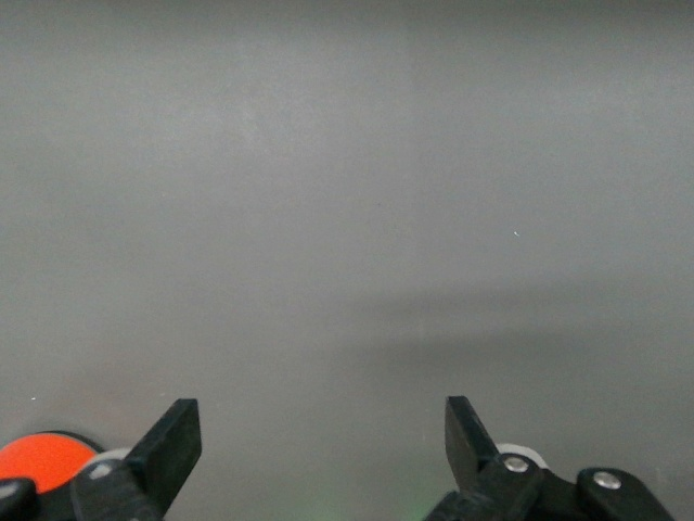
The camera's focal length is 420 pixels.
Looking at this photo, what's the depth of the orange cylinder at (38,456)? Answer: 577 mm
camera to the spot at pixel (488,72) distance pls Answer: 535 mm
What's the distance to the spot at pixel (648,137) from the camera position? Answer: 553 mm
